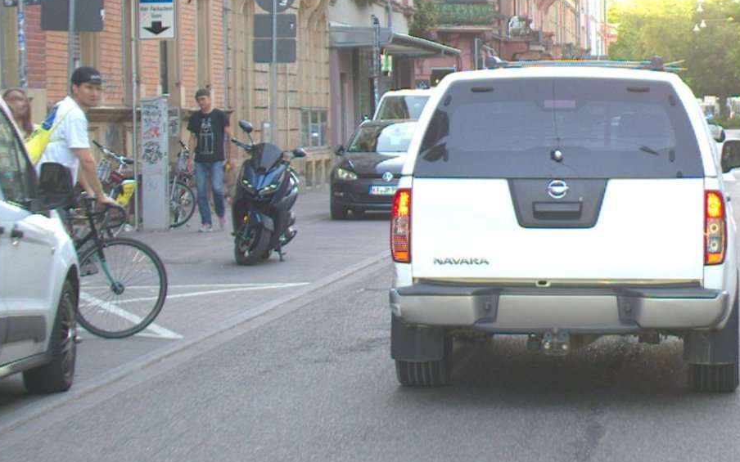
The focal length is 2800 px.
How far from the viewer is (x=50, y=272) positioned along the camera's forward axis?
1411cm

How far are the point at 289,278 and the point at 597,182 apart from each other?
1142 cm

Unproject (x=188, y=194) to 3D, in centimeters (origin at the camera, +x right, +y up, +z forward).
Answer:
(-231, 47, 3592)

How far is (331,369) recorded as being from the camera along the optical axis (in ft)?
54.7

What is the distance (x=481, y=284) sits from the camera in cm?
1411

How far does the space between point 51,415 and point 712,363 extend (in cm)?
343

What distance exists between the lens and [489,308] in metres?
14.0

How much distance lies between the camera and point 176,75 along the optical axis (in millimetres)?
39070

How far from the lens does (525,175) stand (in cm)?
1410

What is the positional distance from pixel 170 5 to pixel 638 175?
73.6 feet

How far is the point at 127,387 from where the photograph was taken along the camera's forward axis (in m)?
15.6

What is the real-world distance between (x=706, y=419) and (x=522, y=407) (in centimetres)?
103

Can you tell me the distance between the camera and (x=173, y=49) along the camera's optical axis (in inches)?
1534

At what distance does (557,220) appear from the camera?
14.0 metres

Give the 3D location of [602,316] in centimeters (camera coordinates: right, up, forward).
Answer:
(116, -43, 1402)

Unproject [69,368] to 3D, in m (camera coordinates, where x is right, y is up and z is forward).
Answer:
(-1.57, -0.71, 14.78)
